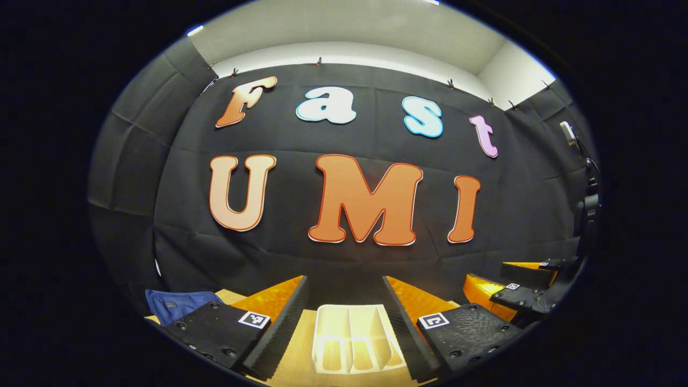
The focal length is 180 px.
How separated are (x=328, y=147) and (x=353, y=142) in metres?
0.096

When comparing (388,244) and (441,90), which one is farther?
(441,90)

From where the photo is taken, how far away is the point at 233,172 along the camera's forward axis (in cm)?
56.2

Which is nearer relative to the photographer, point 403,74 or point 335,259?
point 335,259

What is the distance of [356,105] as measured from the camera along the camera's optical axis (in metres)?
0.613

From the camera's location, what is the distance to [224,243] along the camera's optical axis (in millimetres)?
556

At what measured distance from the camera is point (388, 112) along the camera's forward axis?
0.620 meters

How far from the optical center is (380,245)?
1.849 ft

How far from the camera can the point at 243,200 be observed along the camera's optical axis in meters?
0.553

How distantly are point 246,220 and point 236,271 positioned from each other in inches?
11.33

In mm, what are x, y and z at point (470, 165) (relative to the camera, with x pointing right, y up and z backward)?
(563, 155, -590)

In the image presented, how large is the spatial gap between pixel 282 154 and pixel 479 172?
82.5 centimetres

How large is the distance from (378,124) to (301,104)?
32.6 centimetres

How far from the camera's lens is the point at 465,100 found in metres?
0.638

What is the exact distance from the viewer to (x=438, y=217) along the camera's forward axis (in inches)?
22.02

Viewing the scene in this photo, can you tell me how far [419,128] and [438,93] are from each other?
36.3 cm

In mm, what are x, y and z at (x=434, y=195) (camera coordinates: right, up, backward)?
(340, 4, -568)

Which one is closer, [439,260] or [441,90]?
[439,260]

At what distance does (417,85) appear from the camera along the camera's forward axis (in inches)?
25.83

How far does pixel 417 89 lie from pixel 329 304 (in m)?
1.205

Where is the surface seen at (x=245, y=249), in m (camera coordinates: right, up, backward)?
(-0.369, -0.226, -0.555)
